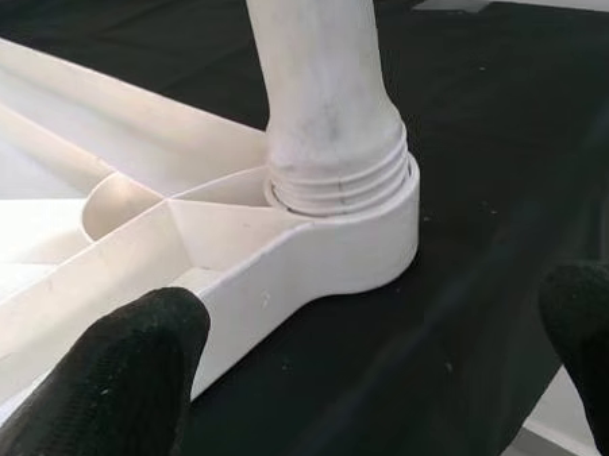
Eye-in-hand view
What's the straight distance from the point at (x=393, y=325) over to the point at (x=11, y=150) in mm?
249 millimetres
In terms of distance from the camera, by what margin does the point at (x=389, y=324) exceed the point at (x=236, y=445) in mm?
29 millimetres
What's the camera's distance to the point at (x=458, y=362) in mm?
206 millimetres
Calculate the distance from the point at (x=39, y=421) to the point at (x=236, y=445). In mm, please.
121 millimetres
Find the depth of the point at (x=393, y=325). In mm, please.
203 millimetres
